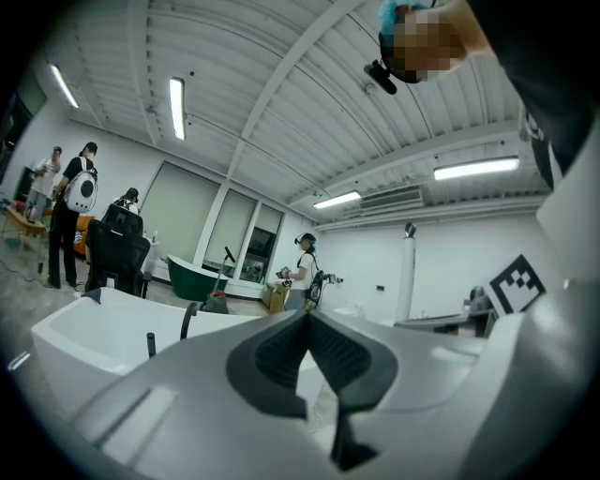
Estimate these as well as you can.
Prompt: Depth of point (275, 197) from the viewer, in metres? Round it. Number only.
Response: 3.5

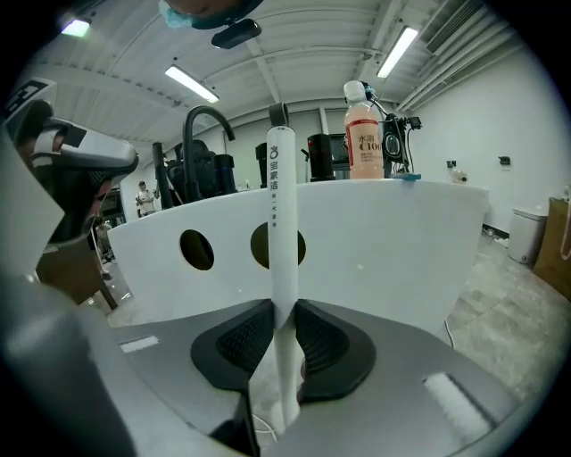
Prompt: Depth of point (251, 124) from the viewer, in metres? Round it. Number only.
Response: 2.8

